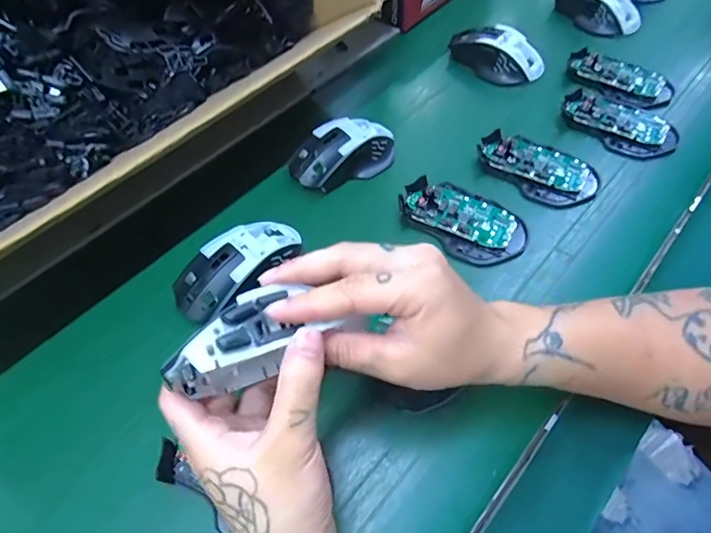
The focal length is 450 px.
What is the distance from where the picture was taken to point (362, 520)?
0.294 m

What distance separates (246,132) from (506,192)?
30.7cm

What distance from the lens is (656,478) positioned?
16.10 inches

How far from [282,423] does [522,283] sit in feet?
0.818

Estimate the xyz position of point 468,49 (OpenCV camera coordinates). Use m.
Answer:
(0.134, -0.257, 0.538)

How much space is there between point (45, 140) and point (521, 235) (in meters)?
0.406

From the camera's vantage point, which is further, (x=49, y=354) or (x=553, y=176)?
(x=553, y=176)

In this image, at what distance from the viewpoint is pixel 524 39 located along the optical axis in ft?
1.750

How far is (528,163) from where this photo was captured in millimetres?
446

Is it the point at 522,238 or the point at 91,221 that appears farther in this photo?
the point at 91,221

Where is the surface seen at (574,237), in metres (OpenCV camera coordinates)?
(0.198, -0.026, 0.411)

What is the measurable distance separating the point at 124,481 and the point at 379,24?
1.939 feet

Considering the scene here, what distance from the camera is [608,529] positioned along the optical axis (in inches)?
15.59

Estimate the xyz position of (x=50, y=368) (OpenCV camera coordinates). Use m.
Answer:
(-0.252, 0.084, 0.374)

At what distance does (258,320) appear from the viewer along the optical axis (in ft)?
0.787

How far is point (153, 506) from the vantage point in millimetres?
338

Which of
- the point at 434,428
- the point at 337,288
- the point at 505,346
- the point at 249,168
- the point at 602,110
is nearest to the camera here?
the point at 337,288

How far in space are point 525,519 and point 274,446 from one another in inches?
7.18

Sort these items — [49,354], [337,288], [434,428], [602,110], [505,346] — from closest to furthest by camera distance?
[337,288] < [505,346] < [434,428] < [49,354] < [602,110]

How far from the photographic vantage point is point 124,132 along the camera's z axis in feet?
1.300

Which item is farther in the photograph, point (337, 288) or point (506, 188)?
point (506, 188)

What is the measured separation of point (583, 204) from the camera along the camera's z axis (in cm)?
43.0

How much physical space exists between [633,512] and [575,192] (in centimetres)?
28.9
